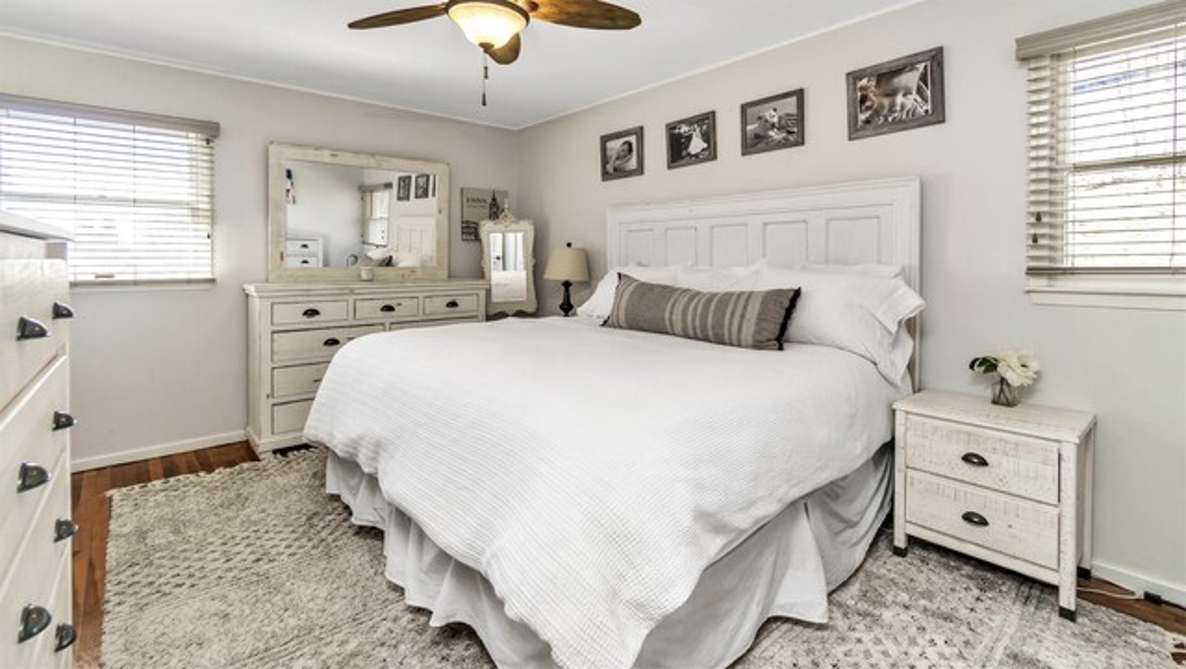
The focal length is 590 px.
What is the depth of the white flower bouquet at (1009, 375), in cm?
224.0
